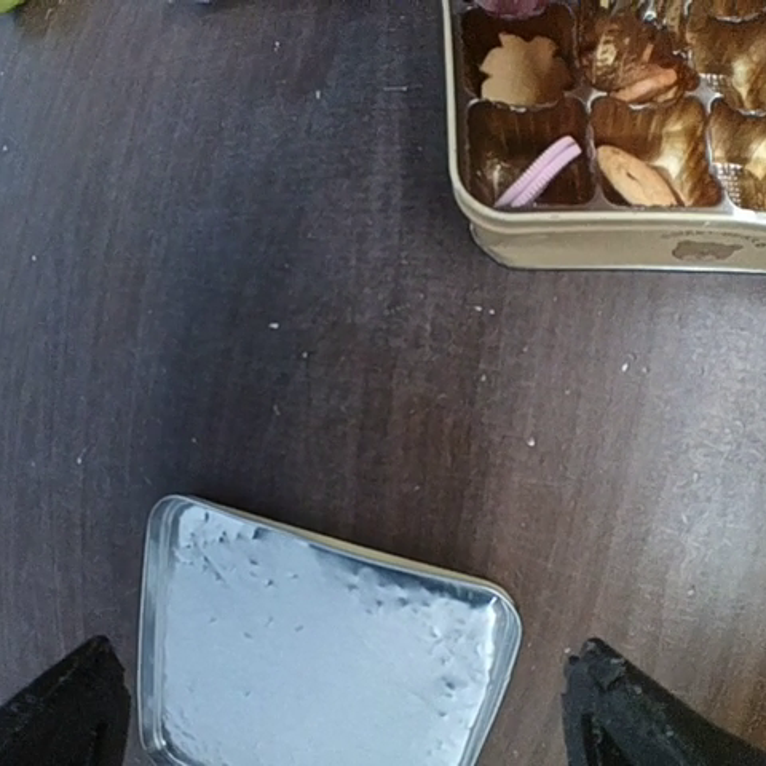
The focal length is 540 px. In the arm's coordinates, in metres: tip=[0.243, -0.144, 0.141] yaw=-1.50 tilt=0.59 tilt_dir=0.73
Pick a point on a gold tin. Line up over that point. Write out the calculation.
Gold tin: at (742, 136)
Going straight down, the gripper lands at: (467, 536)
Gap right in the image ≈ 0.113 m
Gap up in the image ≈ 0.146 m
Image right, in the arm's axes = (cos(yaw), sin(yaw)) = (cos(-1.50), sin(-1.50)) = (0.071, -0.997)
Image up, in the arm's axes = (-sin(yaw), cos(yaw)) = (0.997, 0.071)
Move = gap right * image right + gap up * image up = 0.113 * (0.071, -0.997) + 0.146 * (0.997, 0.071) = (0.154, -0.102) m
New position = tip + move = (0.243, -0.144) + (0.154, -0.102) = (0.397, -0.246) m
Length of the move = sqrt(0.154^2 + (-0.102)^2) = 0.185 m
Already lined up (within 0.02 m)? 0.185 >= 0.02, so no
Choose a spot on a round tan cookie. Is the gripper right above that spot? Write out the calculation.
Round tan cookie: at (632, 176)
Going straight down, the gripper lands at: (467, 536)
Gap right in the image ≈ 0.069 m
Gap up in the image ≈ 0.132 m
Image right, in the arm's axes = (cos(yaw), sin(yaw)) = (cos(-1.50), sin(-1.50)) = (0.071, -0.997)
Image up, in the arm's axes = (-sin(yaw), cos(yaw)) = (0.997, 0.071)
Move = gap right * image right + gap up * image up = 0.069 * (0.071, -0.997) + 0.132 * (0.997, 0.071) = (0.137, -0.059) m
New position = tip + move = (0.243, -0.144) + (0.137, -0.059) = (0.380, -0.203) m
Length of the move = sqrt(0.137^2 + (-0.059)^2) = 0.149 m
Lined up (within 0.02 m)? 0.149 >= 0.02, so no
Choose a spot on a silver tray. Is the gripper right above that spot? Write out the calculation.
Silver tray: at (299, 647)
Going straight down, the gripper lands at: (467, 536)
Gap right in the image ≈ -0.078 m
Gap up in the image ≈ -0.062 m
Image right, in the arm's axes = (cos(yaw), sin(yaw)) = (cos(-1.50), sin(-1.50)) = (0.071, -0.997)
Image up, in the arm's axes = (-sin(yaw), cos(yaw)) = (0.997, 0.071)
Move = gap right * image right + gap up * image up = -0.078 * (0.071, -0.997) + (-0.062) * (0.997, 0.071) = (-0.067, 0.073) m
New position = tip + move = (0.243, -0.144) + (-0.067, 0.073) = (0.176, -0.071) m
Length of the move = sqrt((-0.067)^2 + 0.073^2) = 0.099 m
Lined up (within 0.02 m)? 0.099 >= 0.02, so no
